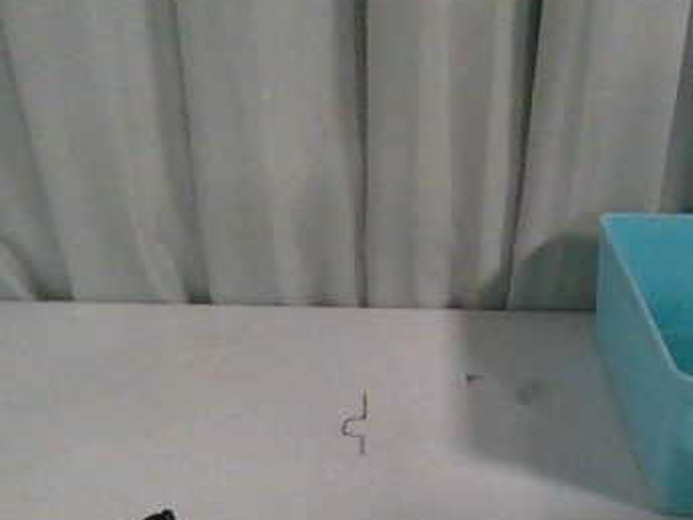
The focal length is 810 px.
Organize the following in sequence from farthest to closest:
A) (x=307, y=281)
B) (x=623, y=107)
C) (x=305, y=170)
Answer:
(x=307, y=281)
(x=305, y=170)
(x=623, y=107)

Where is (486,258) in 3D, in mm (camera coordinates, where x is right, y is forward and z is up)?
(115, 658, 0)

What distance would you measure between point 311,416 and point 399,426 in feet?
0.205

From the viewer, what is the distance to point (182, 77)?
0.610 m

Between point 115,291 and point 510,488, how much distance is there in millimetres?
383

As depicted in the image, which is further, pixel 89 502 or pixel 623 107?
pixel 623 107

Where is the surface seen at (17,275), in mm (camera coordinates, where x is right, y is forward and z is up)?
(-276, 704, -15)

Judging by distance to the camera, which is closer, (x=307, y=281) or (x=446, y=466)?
(x=446, y=466)

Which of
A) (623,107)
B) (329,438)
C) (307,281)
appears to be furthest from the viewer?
(307,281)

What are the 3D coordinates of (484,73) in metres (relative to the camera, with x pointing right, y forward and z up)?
(0.099, 0.585, 0.132)

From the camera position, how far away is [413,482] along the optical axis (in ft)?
1.615

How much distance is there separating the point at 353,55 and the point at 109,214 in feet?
0.755

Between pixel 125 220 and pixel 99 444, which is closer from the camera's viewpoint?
pixel 99 444

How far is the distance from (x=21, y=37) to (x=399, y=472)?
39.6 centimetres

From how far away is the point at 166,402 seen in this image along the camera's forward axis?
0.577m

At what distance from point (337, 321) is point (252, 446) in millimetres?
170

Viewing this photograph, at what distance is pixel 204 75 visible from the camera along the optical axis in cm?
59.9

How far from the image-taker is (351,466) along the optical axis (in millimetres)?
509

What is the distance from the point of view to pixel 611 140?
59.3cm

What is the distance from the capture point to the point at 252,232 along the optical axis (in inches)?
25.98

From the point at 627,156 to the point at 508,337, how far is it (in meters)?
0.167

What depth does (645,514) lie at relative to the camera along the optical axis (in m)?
0.455

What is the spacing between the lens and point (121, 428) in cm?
55.3
